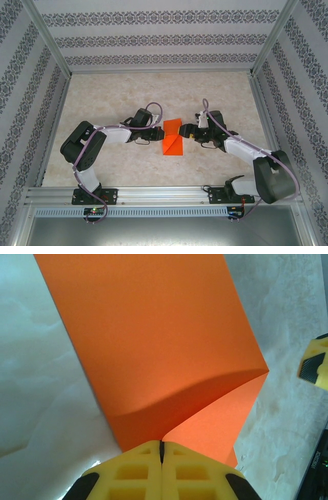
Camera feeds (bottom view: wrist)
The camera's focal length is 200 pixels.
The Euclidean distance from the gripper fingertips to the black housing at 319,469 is 37.3cm.
